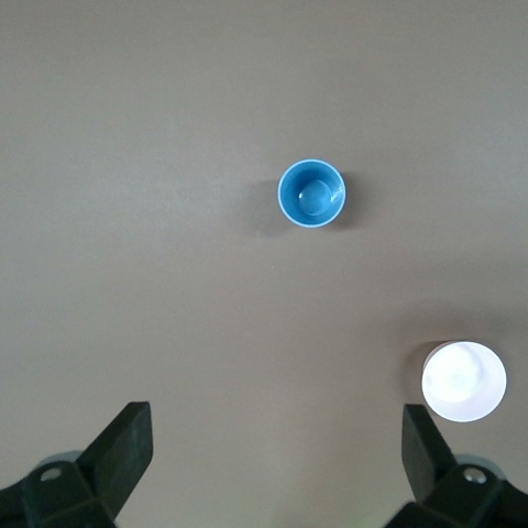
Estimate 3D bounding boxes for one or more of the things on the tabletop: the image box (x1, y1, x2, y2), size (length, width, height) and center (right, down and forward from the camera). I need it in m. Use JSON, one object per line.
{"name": "blue cup", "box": [278, 160, 345, 228], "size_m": [0.083, 0.083, 0.088], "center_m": [0.065, -0.092, 0.576]}

